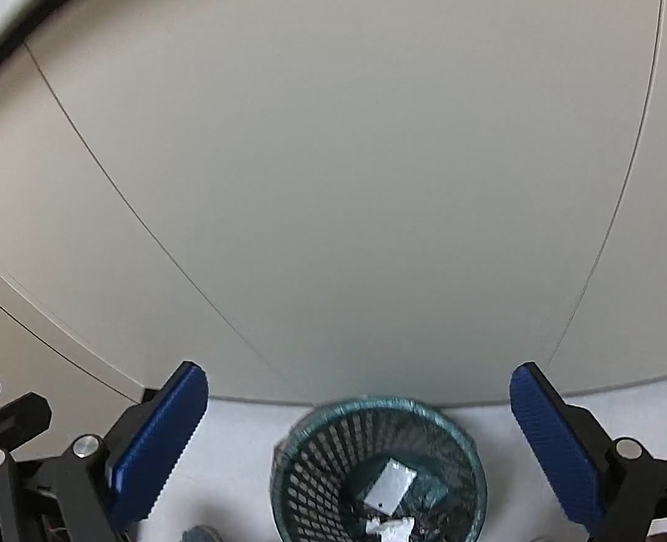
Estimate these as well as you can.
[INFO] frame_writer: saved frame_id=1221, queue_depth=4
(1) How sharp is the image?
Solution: The image is a little soft and grainy, but the main objects are easy to make out.
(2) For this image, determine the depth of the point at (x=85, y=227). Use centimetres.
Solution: 32.5 cm
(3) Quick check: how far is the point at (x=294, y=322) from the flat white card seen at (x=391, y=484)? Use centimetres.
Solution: 42.4 cm
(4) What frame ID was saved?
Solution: The saved frame ID was 1221.
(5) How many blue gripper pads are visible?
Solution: Two
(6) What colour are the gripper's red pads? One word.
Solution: Blue
